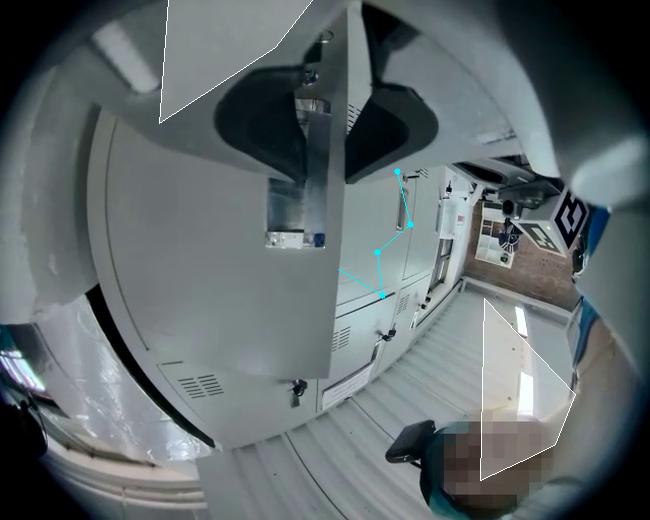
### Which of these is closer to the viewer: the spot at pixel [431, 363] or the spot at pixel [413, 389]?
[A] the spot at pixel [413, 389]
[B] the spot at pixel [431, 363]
[A] the spot at pixel [413, 389]

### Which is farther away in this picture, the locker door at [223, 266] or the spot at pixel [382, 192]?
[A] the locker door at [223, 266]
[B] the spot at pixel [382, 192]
[B] the spot at pixel [382, 192]

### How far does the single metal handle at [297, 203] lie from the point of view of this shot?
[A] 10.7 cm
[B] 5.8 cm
[A] 10.7 cm

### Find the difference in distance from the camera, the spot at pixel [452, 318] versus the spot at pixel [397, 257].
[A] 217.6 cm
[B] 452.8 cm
[A] 217.6 cm

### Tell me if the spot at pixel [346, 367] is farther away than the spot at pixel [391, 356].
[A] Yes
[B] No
[B] No

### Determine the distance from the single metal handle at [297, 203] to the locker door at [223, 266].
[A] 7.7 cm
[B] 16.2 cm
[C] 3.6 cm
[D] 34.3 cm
[A] 7.7 cm

